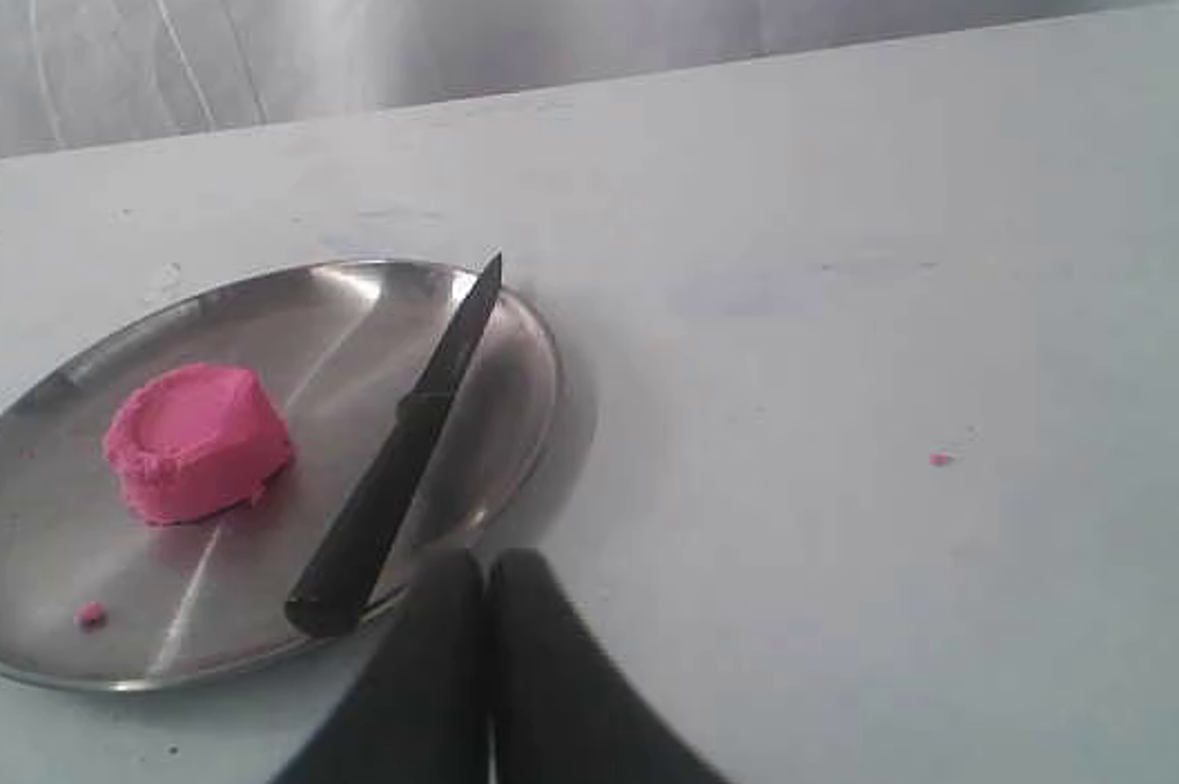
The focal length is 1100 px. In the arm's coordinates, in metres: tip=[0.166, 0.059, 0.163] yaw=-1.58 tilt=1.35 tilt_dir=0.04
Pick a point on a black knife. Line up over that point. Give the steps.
Black knife: at (397, 453)
Going straight down, the gripper lands: below the picture
Error right in the picture: about -0.056 m
Error up in the picture: about 0.223 m
Picture right, in the arm's axes = (cos(yaw), sin(yaw)) = (cos(-1.58), sin(-1.58)) = (-0.009, -1.000)
Picture up, in the arm's axes = (-sin(yaw), cos(yaw)) = (1.000, -0.009)
Move = error right * picture right + error up * picture up = -0.056 * (-0.009, -1.000) + 0.223 * (1.000, -0.009) = (0.224, 0.054) m
Target = tip + move = (0.166, 0.059) + (0.224, 0.054) = (0.390, 0.113) m
Distance to move = sqrt(0.224^2 + 0.054^2) = 0.230 m
Lined up already (within 0.02 m)? 0.230 >= 0.02, so no
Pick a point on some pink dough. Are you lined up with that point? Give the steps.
Pink dough: at (199, 442)
Going straight down, the gripper lands: below the picture
Error right in the picture: about -0.135 m
Error up in the picture: about 0.253 m
Picture right, in the arm's axes = (cos(yaw), sin(yaw)) = (cos(-1.58), sin(-1.58)) = (-0.009, -1.000)
Picture up, in the arm's axes = (-sin(yaw), cos(yaw)) = (1.000, -0.009)
Move = error right * picture right + error up * picture up = -0.135 * (-0.009, -1.000) + 0.253 * (1.000, -0.009) = (0.254, 0.133) m
Target = tip + move = (0.166, 0.059) + (0.254, 0.133) = (0.420, 0.192) m
Distance to move = sqrt(0.254^2 + 0.133^2) = 0.287 m
Lined up (within 0.02 m)? 0.287 >= 0.02, so no
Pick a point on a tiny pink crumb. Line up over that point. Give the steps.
Tiny pink crumb: at (88, 615)
Going straight down, the gripper lands: below the picture
Error right in the picture: about -0.175 m
Error up in the picture: about 0.196 m
Picture right, in the arm's axes = (cos(yaw), sin(yaw)) = (cos(-1.58), sin(-1.58)) = (-0.009, -1.000)
Picture up, in the arm's axes = (-sin(yaw), cos(yaw)) = (1.000, -0.009)
Move = error right * picture right + error up * picture up = -0.175 * (-0.009, -1.000) + 0.196 * (1.000, -0.009) = (0.198, 0.173) m
Target = tip + move = (0.166, 0.059) + (0.198, 0.173) = (0.364, 0.232) m
Distance to move = sqrt(0.198^2 + 0.173^2) = 0.263 m
Lined up already (within 0.02 m)? 0.263 >= 0.02, so no
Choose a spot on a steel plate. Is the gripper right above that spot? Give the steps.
Steel plate: at (21, 522)
Going straight down, the gripper lands: below the picture
Error right in the picture: about -0.226 m
Error up in the picture: about 0.263 m
Picture right, in the arm's axes = (cos(yaw), sin(yaw)) = (cos(-1.58), sin(-1.58)) = (-0.009, -1.000)
Picture up, in the arm's axes = (-sin(yaw), cos(yaw)) = (1.000, -0.009)
Move = error right * picture right + error up * picture up = -0.226 * (-0.009, -1.000) + 0.263 * (1.000, -0.009) = (0.265, 0.224) m
Target = tip + move = (0.166, 0.059) + (0.265, 0.224) = (0.431, 0.283) m
Distance to move = sqrt(0.265^2 + 0.224^2) = 0.347 m
Lined up (within 0.02 m)? 0.347 >= 0.02, so no
